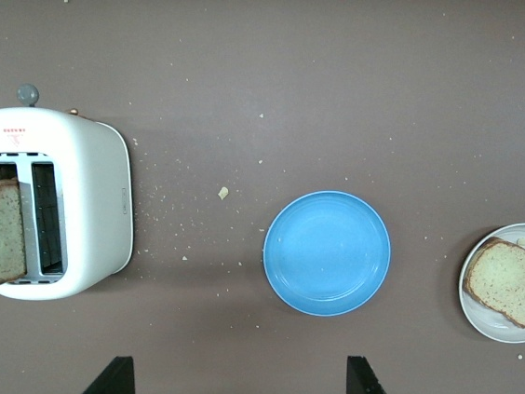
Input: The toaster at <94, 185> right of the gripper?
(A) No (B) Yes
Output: (A) No
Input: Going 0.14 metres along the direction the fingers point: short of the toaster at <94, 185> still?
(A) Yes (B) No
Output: (A) Yes
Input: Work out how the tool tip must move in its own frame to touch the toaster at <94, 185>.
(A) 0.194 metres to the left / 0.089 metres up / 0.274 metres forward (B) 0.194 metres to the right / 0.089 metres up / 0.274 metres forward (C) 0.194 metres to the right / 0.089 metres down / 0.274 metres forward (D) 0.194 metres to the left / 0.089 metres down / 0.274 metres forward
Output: (A) 0.194 metres to the left / 0.089 metres up / 0.274 metres forward
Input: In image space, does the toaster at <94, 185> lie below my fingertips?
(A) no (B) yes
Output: (A) no
